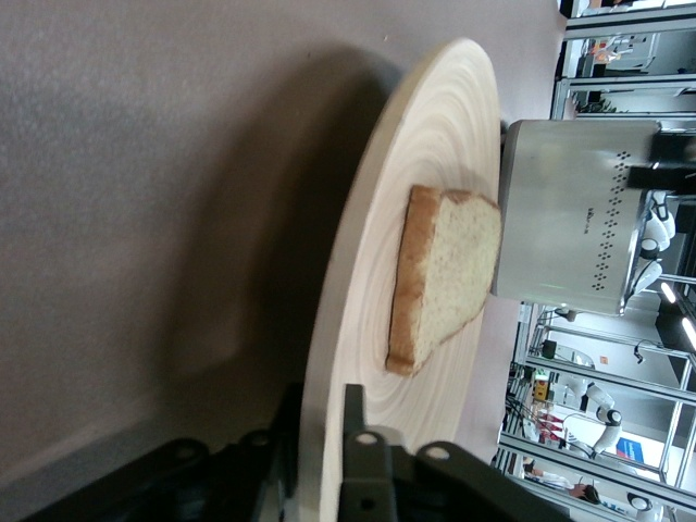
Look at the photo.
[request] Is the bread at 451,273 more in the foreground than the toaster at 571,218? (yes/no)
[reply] Yes.
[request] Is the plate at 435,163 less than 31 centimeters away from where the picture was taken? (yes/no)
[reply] Yes.
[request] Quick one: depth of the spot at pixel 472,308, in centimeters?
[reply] I'd say 29.6 centimeters.
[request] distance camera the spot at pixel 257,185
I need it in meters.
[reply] 0.160 meters, roughly.
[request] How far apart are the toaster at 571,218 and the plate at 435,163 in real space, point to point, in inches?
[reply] 12.4 inches
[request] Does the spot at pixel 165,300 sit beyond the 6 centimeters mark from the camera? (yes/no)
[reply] Yes.
